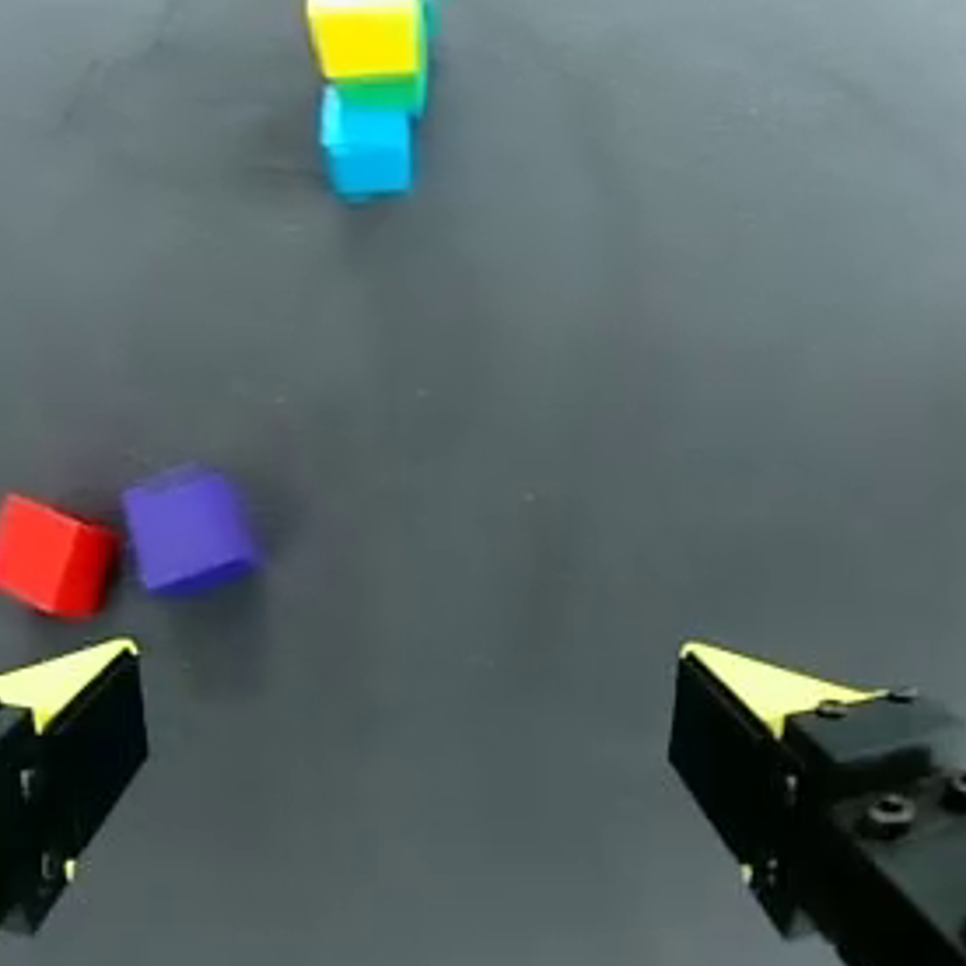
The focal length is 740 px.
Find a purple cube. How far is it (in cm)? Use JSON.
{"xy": [187, 512], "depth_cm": 21.5}
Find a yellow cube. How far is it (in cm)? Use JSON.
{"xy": [365, 19], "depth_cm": 20.4}
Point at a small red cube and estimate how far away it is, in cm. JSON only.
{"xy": [47, 561], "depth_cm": 21.3}
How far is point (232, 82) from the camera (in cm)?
30.4
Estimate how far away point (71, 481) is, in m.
0.25
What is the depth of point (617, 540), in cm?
23.3
